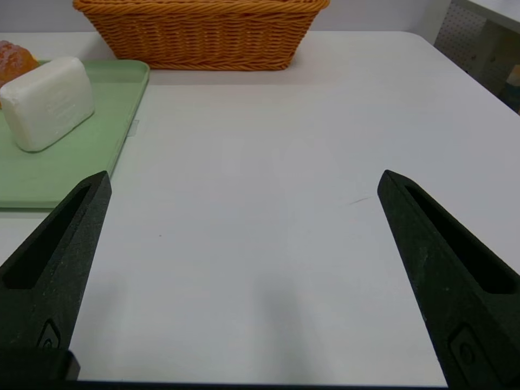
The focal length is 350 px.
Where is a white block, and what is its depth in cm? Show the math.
Position in the image: (47, 102)
Opposite edges: (8, 124), (90, 83)
Size in the image = sqrt((90 - 8)^2 + (124 - 83)^2) = 92 px
Real size: about 8.6 cm
Distance = focal length * real size / size in the image = 350 * 8.6 / 92 = 32.7 cm
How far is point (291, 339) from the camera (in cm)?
19.1
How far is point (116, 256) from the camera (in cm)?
23.5
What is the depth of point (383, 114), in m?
0.370
